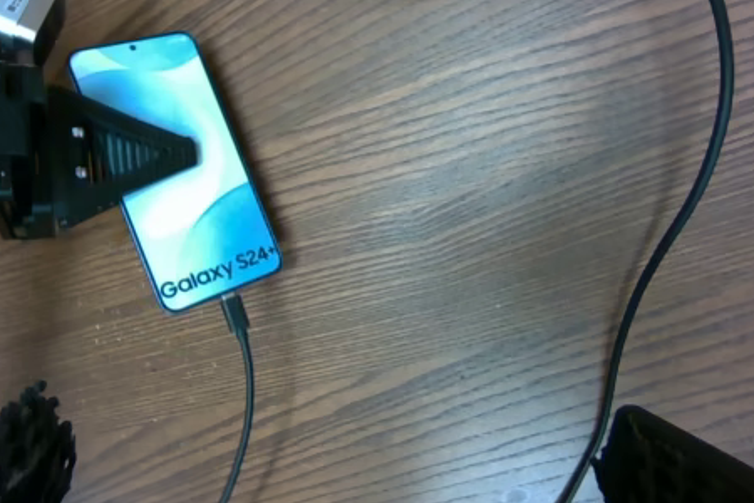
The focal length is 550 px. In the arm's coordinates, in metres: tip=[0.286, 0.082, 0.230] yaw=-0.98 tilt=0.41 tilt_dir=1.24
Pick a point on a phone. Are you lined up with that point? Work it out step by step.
Phone: at (195, 217)
Going straight down, the gripper lands at: (449, 249)
Offset right in the image ≈ -0.146 m
Offset up in the image ≈ 0.020 m
Image right, in the arm's axes = (cos(yaw), sin(yaw)) = (cos(-0.98), sin(-0.98)) = (0.557, -0.830)
Image up, in the arm's axes = (-sin(yaw), cos(yaw)) = (0.830, 0.557)
Move = offset right * image right + offset up * image up = -0.146 * (0.557, -0.830) + 0.020 * (0.830, 0.557) = (-0.065, 0.132) m
Target = tip + move = (0.286, 0.082) + (-0.065, 0.132) = (0.221, 0.214) m
Distance to move = sqrt((-0.065)^2 + 0.132^2) = 0.147 m
Lined up (within 0.02 m)? 0.147 >= 0.02, so no
